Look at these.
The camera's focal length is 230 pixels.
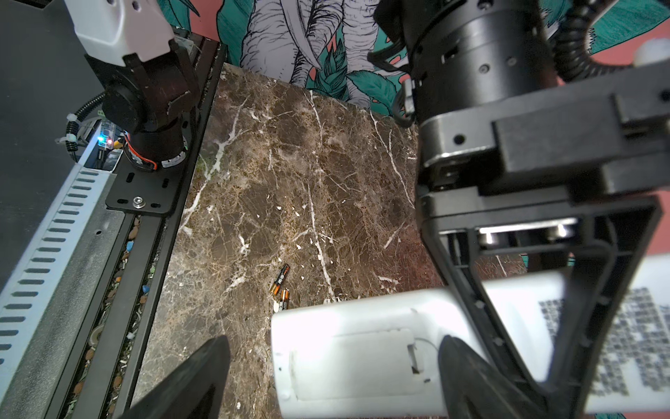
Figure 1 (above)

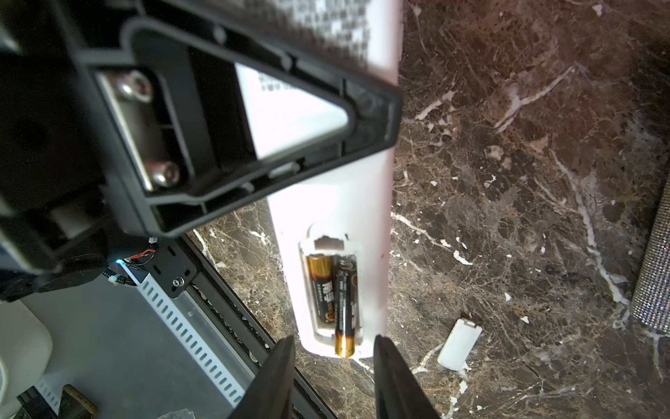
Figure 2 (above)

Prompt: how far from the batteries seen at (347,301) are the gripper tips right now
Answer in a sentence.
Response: From the end effector fingertips to the batteries seen at (347,301) it is 0.8 inches.

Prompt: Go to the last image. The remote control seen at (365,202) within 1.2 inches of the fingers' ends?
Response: no

